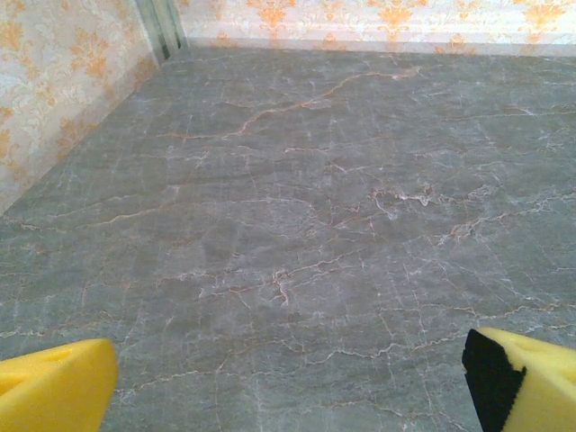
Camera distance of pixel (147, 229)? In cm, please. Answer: 23.7 centimetres
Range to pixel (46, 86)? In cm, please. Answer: 33.3 centimetres
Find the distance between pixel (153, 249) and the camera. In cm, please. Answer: 22.5 centimetres
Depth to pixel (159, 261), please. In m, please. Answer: 0.218 metres
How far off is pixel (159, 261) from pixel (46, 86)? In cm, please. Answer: 24.2 centimetres
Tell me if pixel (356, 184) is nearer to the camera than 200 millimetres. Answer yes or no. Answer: no
